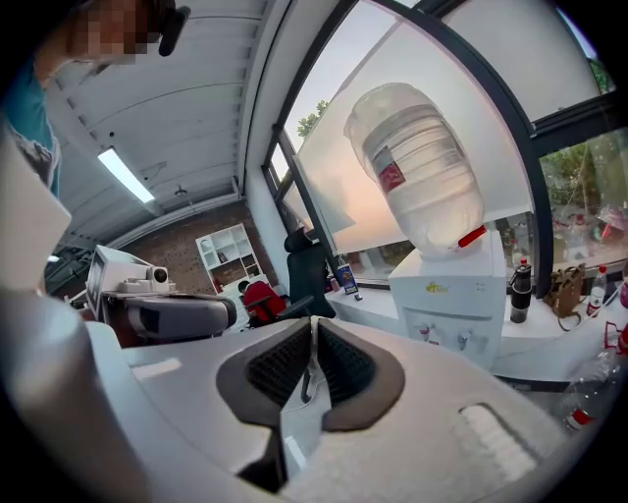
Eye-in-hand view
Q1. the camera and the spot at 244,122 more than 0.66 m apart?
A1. yep

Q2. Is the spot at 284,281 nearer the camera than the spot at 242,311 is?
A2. nope

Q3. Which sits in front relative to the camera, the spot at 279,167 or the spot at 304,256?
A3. Of the two, the spot at 279,167 and the spot at 304,256, the one nearest the camera is the spot at 304,256.

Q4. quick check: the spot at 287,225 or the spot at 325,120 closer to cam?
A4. Between the spot at 287,225 and the spot at 325,120, the lens is nearest to the spot at 325,120.

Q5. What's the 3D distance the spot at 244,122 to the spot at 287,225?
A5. The distance separating the spot at 244,122 and the spot at 287,225 is roughly 1.64 m.

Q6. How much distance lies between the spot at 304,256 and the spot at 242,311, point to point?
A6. The estimated distance from the spot at 242,311 to the spot at 304,256 is 1.90 m.

